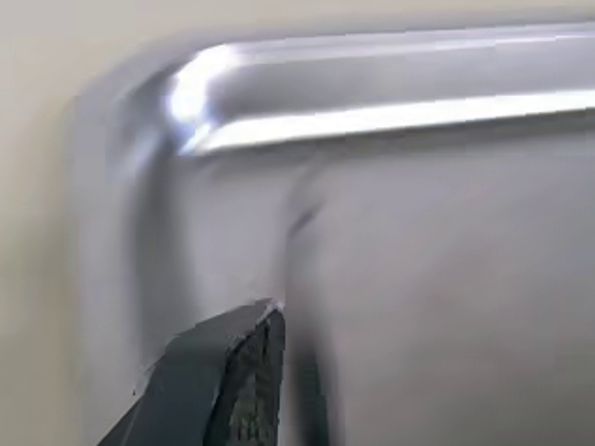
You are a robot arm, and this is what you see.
From the camera, how far is point 92,188?
I'd estimate 20 cm.
Depth reading at point 156,100?
Roughly 23 cm from the viewpoint.
What's the spatial distance between point 306,207 and point 477,81?
Looks like 8 cm.
farther from camera: point 588,87 or point 366,422?
Probably point 588,87.
the depth at point 411,102?
Roughly 24 cm.
